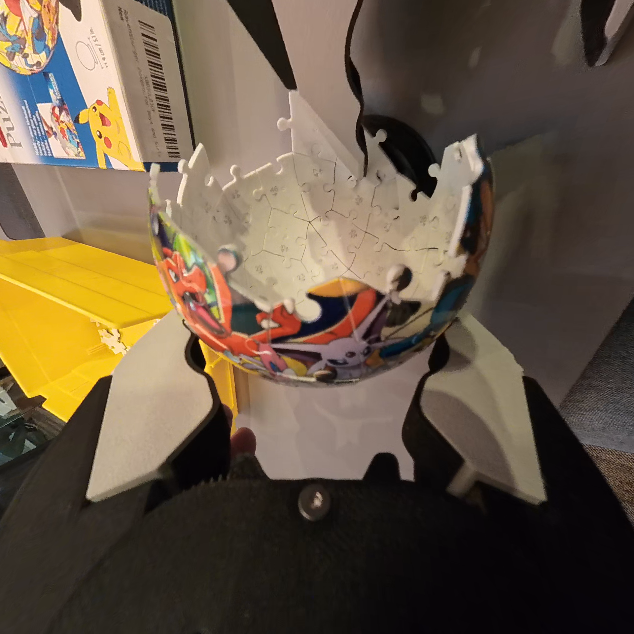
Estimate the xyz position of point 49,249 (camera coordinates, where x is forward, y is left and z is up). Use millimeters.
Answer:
(287, 289, 73)

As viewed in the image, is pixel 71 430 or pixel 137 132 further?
pixel 137 132

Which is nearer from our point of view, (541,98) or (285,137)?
(541,98)

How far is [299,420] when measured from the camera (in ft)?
1.00

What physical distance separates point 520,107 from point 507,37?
1.11 inches

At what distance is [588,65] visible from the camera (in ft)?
0.36

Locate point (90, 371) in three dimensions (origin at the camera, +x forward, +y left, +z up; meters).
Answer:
(0.392, 0.333, -0.081)

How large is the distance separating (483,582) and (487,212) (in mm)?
77

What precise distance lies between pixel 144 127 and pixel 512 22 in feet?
0.65

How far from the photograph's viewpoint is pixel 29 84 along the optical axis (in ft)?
0.58

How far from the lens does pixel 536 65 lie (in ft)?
0.38

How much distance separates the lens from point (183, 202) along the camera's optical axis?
0.11 metres

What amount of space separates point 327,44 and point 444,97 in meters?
0.08

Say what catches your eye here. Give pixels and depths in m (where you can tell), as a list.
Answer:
- black stand ring (401,151)
- yellow tray (68,301): 0.187 m
- half-built puzzle ball (319,274): 0.170 m
- printed box (103,86): 0.155 m

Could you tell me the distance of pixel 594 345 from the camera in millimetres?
153

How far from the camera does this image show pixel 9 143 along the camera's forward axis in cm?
20.9

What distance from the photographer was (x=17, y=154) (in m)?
0.21

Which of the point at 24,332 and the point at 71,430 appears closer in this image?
the point at 71,430
